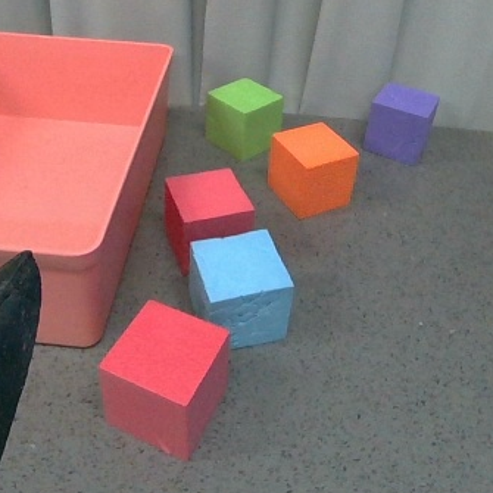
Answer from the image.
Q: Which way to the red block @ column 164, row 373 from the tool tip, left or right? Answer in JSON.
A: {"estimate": "left"}
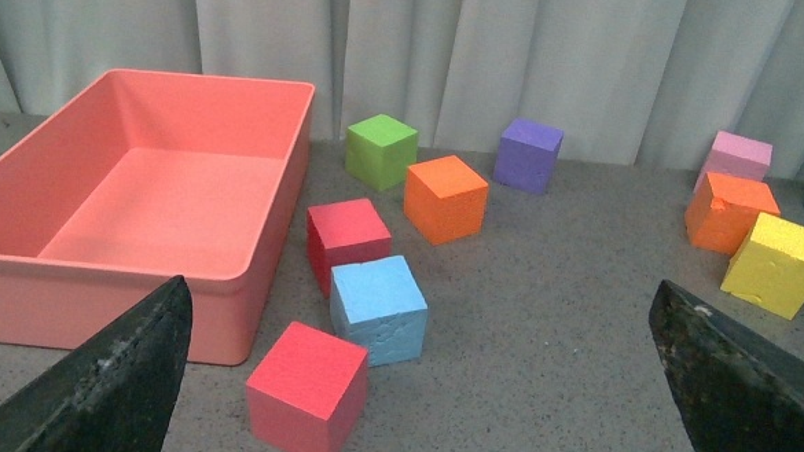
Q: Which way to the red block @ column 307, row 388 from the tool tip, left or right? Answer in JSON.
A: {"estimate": "left"}
